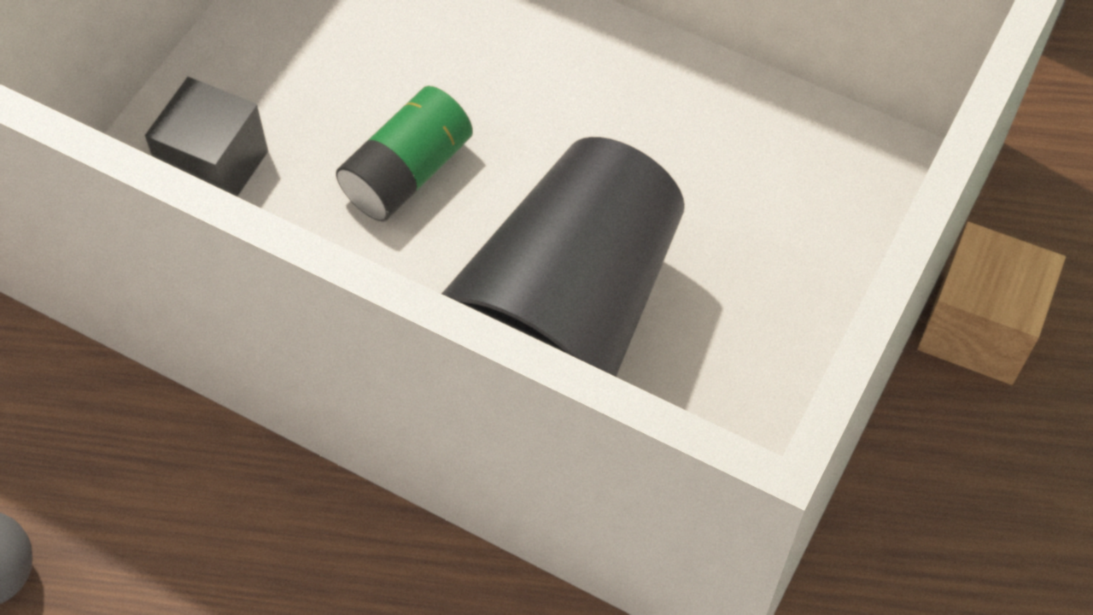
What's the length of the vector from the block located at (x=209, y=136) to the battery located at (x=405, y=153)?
The block located at (x=209, y=136) and the battery located at (x=405, y=153) sit about 8.9 cm from each other.
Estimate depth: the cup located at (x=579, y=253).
Seen from the camera, the cup located at (x=579, y=253) lies at a depth of 66.8 cm.
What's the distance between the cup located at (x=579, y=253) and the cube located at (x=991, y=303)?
The distance of the cup located at (x=579, y=253) from the cube located at (x=991, y=303) is about 18.1 cm.
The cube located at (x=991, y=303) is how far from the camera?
The cube located at (x=991, y=303) appears at a camera distance of 70.0 cm.
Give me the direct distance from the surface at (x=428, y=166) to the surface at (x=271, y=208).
Going straight from the surface at (x=428, y=166) to the surface at (x=271, y=208) covers 7.9 cm.
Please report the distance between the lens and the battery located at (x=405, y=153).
The battery located at (x=405, y=153) is at a depth of 75.0 cm.
